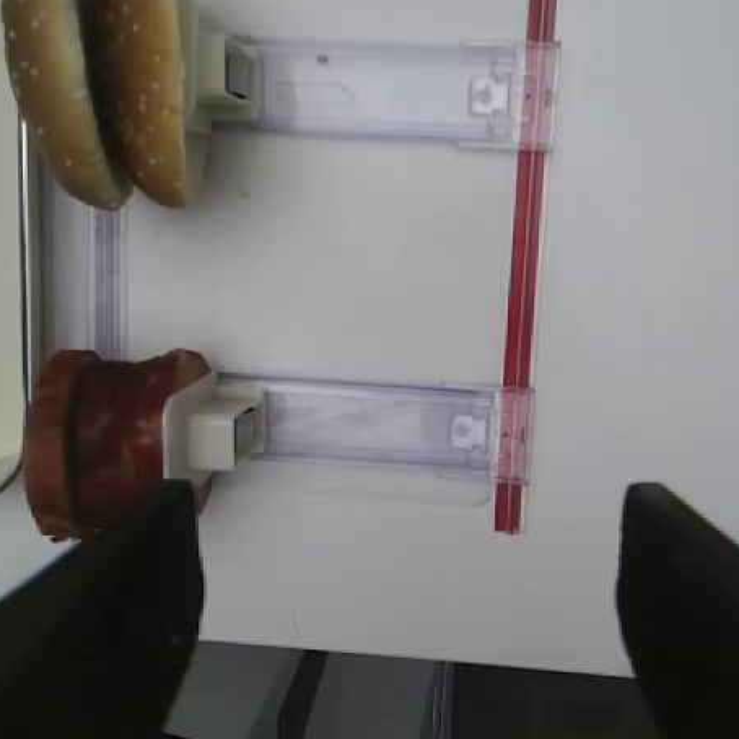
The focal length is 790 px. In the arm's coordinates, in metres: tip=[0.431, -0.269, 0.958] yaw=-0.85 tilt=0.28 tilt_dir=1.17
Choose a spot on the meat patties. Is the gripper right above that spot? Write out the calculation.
Meat patties: at (108, 440)
Going straight down, the gripper lands at: (469, 348)
Gap right in the picture: about -0.117 m
Gap up in the picture: about -0.024 m
Picture right, in the arm's axes = (cos(yaw), sin(yaw)) = (cos(-0.85), sin(-0.85)) = (0.660, -0.751)
Picture up, in the arm's axes = (-sin(yaw), cos(yaw)) = (0.751, 0.660)
Move = gap right * picture right + gap up * picture up = -0.117 * (0.660, -0.751) + (-0.024) * (0.751, 0.660) = (-0.095, 0.072) m
Goal = tip + move = (0.431, -0.269) + (-0.095, 0.072) = (0.336, -0.197) m
Distance to move = sqrt((-0.095)^2 + 0.072^2) = 0.119 m
Lined up (within 0.02 m)? 0.119 >= 0.02, so no
